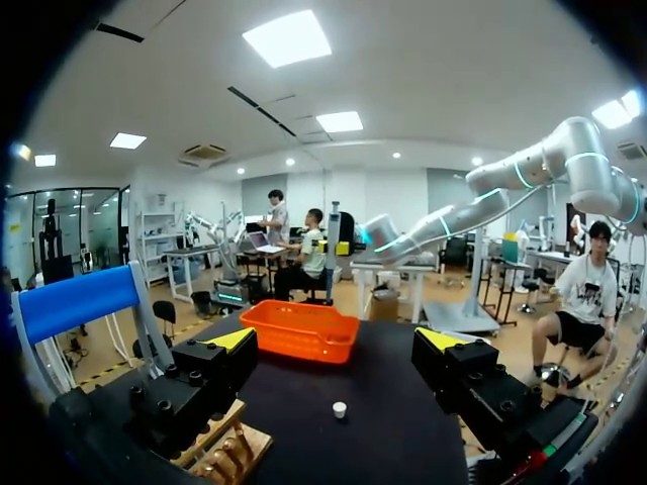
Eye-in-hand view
nearest pick (pixel column 339, row 283, pixel column 216, row 327) = Pixel column 216, row 327
nearest pick (pixel column 479, row 317, pixel column 292, row 137) = Pixel column 479, row 317
pixel column 465, row 118 camera depth = 2.19 m
depth of pixel column 456, row 311 = 2.16 m
measured depth of pixel column 457, row 311 = 2.15 m
